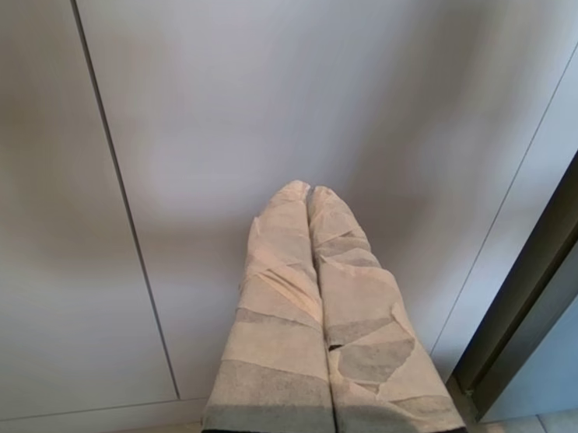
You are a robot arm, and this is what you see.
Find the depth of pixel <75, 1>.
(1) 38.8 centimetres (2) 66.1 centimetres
(1)
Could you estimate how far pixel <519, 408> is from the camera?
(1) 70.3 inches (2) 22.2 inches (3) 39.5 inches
(3)
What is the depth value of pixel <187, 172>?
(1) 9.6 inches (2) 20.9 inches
(2)
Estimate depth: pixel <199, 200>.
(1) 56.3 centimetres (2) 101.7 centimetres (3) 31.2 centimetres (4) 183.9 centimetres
(1)
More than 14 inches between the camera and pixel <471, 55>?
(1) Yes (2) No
(1)
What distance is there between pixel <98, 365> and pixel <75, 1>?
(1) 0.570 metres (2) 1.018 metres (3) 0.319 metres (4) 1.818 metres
(1)
